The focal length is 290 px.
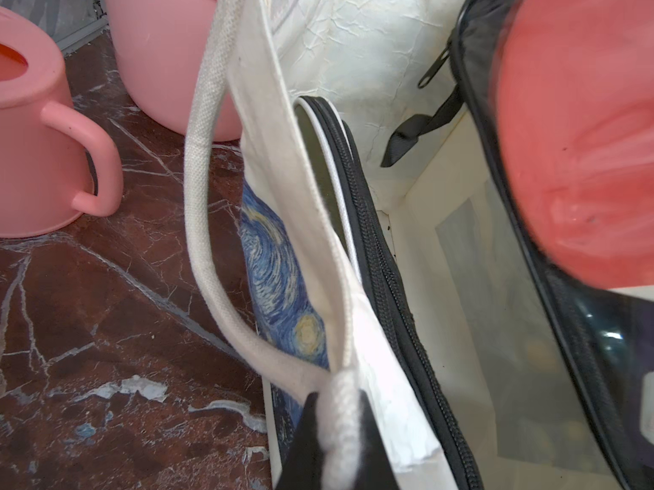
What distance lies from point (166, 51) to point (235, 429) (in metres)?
0.314

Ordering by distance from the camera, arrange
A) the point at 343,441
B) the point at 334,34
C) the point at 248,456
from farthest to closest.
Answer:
the point at 248,456, the point at 334,34, the point at 343,441

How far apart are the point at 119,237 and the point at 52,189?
0.190 ft

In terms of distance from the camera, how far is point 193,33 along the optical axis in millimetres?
249

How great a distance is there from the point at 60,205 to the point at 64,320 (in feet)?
0.282

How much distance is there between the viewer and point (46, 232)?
0.792 feet

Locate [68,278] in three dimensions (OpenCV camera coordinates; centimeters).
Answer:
(-20.6, 2.5, 23.4)

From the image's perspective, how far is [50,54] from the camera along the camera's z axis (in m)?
0.190

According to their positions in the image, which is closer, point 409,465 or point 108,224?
point 409,465

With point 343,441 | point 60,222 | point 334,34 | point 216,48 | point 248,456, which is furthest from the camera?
point 60,222

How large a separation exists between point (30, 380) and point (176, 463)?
110mm

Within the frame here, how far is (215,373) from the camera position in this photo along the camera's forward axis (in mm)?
242

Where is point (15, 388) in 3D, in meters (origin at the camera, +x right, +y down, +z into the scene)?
(-0.203, 0.088, 0.192)

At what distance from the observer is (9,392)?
190 millimetres

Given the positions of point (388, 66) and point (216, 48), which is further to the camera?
point (388, 66)

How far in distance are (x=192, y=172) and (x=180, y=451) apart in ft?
0.619

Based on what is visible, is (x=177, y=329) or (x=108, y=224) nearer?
(x=177, y=329)

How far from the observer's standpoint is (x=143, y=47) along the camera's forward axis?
0.271 metres

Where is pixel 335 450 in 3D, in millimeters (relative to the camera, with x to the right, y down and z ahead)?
(2, 46, 67)

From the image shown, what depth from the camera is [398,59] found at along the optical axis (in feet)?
0.696

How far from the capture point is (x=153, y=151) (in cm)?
32.7

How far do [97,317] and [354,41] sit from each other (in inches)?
10.83

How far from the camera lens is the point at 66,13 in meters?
0.420
